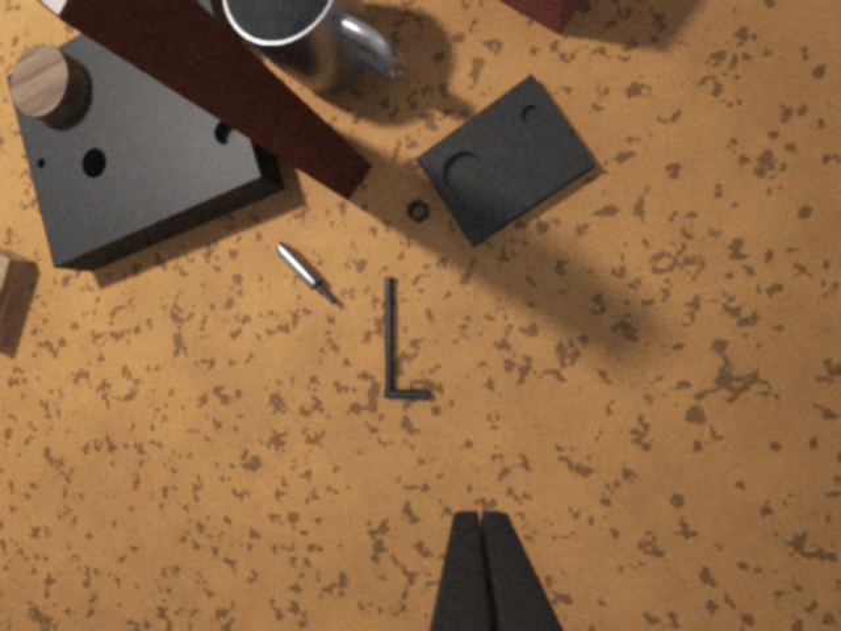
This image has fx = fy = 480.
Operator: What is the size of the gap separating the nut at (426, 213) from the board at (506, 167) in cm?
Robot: 1
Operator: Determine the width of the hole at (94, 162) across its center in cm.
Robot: 2
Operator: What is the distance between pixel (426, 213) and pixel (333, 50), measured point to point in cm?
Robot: 11
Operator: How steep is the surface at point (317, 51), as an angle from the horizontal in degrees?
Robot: 89
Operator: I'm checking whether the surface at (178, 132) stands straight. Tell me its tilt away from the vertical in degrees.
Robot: 90
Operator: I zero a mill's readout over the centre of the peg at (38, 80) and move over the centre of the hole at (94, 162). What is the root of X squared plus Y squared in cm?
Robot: 6
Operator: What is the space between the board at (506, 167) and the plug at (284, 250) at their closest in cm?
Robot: 9
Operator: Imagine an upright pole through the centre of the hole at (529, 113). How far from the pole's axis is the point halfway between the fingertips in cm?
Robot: 16
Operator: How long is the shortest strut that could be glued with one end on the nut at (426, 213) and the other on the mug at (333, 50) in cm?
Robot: 7
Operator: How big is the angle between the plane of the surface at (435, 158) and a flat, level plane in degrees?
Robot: 0
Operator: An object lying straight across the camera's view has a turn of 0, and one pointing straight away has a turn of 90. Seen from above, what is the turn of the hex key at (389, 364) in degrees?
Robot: 90
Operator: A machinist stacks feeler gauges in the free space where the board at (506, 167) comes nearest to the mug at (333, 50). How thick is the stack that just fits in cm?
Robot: 4
